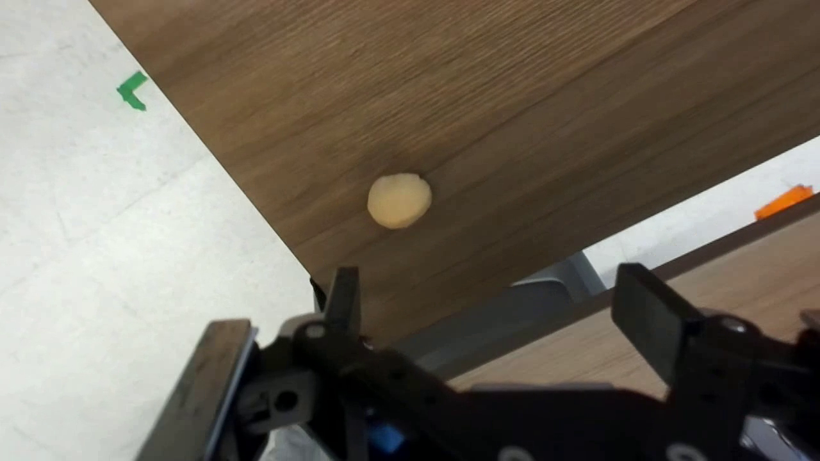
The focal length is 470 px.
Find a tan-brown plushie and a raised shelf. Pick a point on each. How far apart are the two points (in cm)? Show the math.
Tan-brown plushie: at (400, 201), depth ≈ 36.2 cm
Raised shelf: at (564, 352), depth ≈ 32.1 cm
Difference in the image plane ≈ 15.5 cm
Depth difference = 36.2 - 32.1 = 4.1 cm
Straight-line distance = √(difference in the image plane² + depth difference²) = √(15.5² + 4.1²) = 16.0 cm
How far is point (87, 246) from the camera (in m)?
1.15
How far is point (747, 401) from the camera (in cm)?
8.4
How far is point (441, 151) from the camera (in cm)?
38.3
